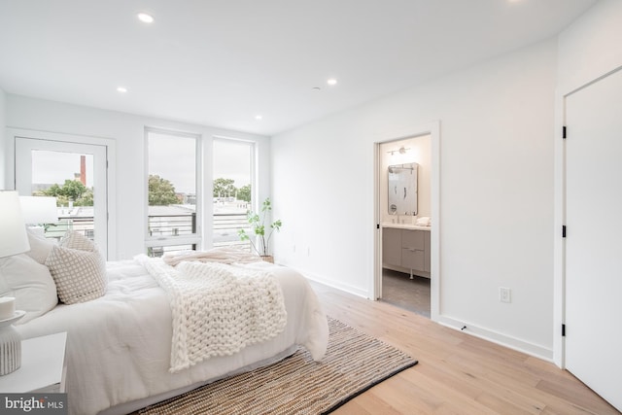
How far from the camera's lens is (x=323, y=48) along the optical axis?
2449mm

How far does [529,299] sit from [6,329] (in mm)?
3179

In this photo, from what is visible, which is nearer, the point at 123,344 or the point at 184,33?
the point at 123,344

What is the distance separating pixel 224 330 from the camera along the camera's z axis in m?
1.87

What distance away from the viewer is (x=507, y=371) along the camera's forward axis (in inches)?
84.2

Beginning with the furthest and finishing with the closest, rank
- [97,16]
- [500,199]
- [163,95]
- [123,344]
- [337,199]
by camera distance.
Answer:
[337,199] > [163,95] > [500,199] > [97,16] > [123,344]

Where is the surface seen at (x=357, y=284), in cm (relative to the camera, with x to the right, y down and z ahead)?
(61, 101, 394)

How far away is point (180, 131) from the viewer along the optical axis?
469 cm

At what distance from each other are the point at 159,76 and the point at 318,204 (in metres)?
2.59

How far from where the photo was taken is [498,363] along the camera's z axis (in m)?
2.24

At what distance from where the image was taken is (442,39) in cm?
230

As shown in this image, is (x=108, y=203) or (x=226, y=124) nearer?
(x=108, y=203)

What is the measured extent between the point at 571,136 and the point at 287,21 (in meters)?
2.17

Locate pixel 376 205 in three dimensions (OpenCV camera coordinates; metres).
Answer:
(0.81, -0.02, 3.70)

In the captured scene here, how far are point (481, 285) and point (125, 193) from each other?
4458mm

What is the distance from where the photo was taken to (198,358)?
1.77 m

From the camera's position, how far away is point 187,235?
482 cm

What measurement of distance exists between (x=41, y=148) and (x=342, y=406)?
14.3 feet

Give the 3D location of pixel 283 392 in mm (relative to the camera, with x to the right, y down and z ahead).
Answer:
(-176, 1172, 1899)

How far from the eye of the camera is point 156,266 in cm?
234

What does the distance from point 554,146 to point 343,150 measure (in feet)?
7.69

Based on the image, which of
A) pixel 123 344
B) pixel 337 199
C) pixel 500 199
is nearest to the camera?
pixel 123 344
